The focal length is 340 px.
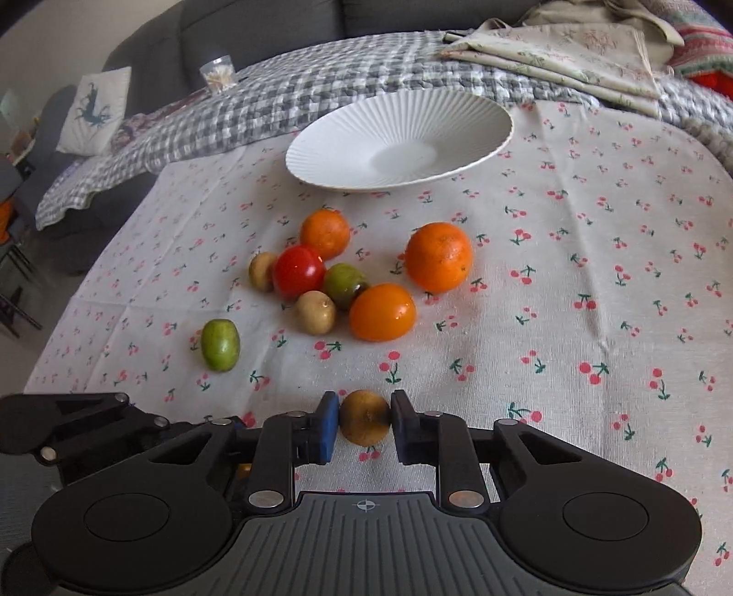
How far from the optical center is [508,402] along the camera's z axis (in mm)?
157

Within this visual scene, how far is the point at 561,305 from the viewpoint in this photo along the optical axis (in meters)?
0.181

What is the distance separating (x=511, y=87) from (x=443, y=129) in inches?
5.15

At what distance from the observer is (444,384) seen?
17.3cm

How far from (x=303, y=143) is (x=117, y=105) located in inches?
47.45

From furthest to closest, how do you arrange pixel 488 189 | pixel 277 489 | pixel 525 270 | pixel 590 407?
pixel 488 189 > pixel 525 270 > pixel 590 407 > pixel 277 489

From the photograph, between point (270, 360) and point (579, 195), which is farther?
point (579, 195)

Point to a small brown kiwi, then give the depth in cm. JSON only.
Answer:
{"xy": [365, 417], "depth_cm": 13.9}

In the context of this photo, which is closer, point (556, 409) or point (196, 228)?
point (556, 409)

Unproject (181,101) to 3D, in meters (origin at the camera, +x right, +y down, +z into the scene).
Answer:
(-0.618, -0.713, 0.841)

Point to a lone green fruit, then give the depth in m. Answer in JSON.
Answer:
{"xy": [220, 344], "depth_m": 0.204}

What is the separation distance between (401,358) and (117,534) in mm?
164

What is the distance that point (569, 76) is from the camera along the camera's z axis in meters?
0.300

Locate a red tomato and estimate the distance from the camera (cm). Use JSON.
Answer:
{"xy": [299, 271], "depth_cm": 22.0}

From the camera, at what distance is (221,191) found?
15.13 inches

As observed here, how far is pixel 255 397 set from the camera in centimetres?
19.8

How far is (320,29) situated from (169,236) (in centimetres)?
77.5

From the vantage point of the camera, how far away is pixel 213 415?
19.8cm

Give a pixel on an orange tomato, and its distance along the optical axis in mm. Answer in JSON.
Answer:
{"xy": [382, 312], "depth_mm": 187}

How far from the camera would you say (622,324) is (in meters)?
0.161

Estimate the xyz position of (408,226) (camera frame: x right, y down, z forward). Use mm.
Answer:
(31, -69, 256)

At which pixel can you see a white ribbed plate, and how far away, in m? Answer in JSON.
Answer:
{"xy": [485, 119], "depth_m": 0.277}
